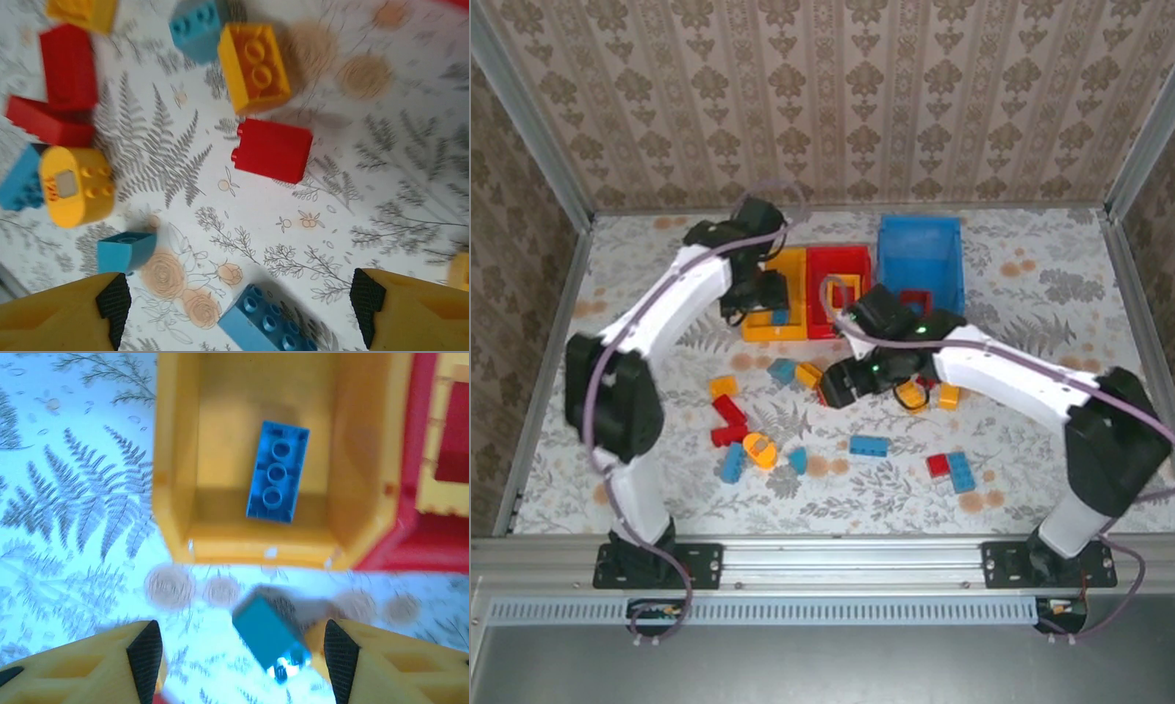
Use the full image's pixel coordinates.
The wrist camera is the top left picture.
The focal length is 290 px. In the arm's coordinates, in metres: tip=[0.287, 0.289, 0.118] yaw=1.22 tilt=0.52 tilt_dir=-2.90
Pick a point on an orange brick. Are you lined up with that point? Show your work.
Orange brick: at (252, 65)
Where the gripper would land: (286, 224)
Offset right in the image ≈ -0.014 m
Offset up in the image ≈ 0.100 m
Image right, in the arm's axes = (cos(yaw), sin(yaw)) = (cos(1.22), sin(1.22)) = (0.344, 0.939)
Image up, in the arm's axes = (-sin(yaw), cos(yaw)) = (-0.939, 0.344)
Move = offset right * image right + offset up * image up = -0.014 * (0.344, 0.939) + 0.100 * (-0.939, 0.344) = (-0.099, 0.021) m
Goal = tip + move = (0.287, 0.289) + (-0.099, 0.021) = (0.188, 0.310) m
Distance to move = sqrt((-0.099)^2 + 0.021^2) = 0.101 m
Lined up (within 0.02 m)? 0.101 >= 0.02, so no
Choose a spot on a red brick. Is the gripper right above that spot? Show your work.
Red brick: at (273, 149)
Where the gripper would land: (286, 224)
Offset right in the image ≈ -0.002 m
Offset up in the image ≈ 0.049 m
Image right, in the arm's axes = (cos(yaw), sin(yaw)) = (cos(1.22), sin(1.22)) = (0.344, 0.939)
Image up, in the arm's axes = (-sin(yaw), cos(yaw)) = (-0.939, 0.344)
Move = offset right * image right + offset up * image up = -0.002 * (0.344, 0.939) + 0.049 * (-0.939, 0.344) = (-0.047, 0.015) m
Goal = tip + move = (0.287, 0.289) + (-0.047, 0.015) = (0.240, 0.304) m
Distance to move = sqrt((-0.047)^2 + 0.015^2) = 0.049 m
Lined up (within 0.02 m)? 0.049 >= 0.02, so no
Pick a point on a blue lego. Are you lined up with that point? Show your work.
Blue lego: at (264, 327)
Where the gripper would land: (286, 224)
Offset right in the image ≈ -0.011 m
Offset up in the image ≈ -0.059 m
Image right, in the arm's axes = (cos(yaw), sin(yaw)) = (cos(1.22), sin(1.22)) = (0.344, 0.939)
Image up, in the arm's axes = (-sin(yaw), cos(yaw)) = (-0.939, 0.344)
Move = offset right * image right + offset up * image up = -0.011 * (0.344, 0.939) + (-0.059) * (-0.939, 0.344) = (0.052, -0.031) m
Goal = tip + move = (0.287, 0.289) + (0.052, -0.031) = (0.339, 0.258) m
Distance to move = sqrt(0.052^2 + (-0.031)^2) = 0.061 m
Lined up (within 0.02 m)? 0.061 >= 0.02, so no
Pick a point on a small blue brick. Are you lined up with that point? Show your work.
Small blue brick: at (128, 252)
Where the gripper would land: (286, 224)
Offset right in the image ≈ -0.107 m
Offset up in the image ≈ -0.019 m
Image right, in the arm's axes = (cos(yaw), sin(yaw)) = (cos(1.22), sin(1.22)) = (0.344, 0.939)
Image up, in the arm's axes = (-sin(yaw), cos(yaw)) = (-0.939, 0.344)
Move = offset right * image right + offset up * image up = -0.107 * (0.344, 0.939) + (-0.019) * (-0.939, 0.344) = (-0.019, -0.107) m
Goal = tip + move = (0.287, 0.289) + (-0.019, -0.107) = (0.268, 0.182) m
Distance to move = sqrt((-0.019)^2 + (-0.107)^2) = 0.109 m
Lined up (within 0.02 m)? 0.109 >= 0.02, so no
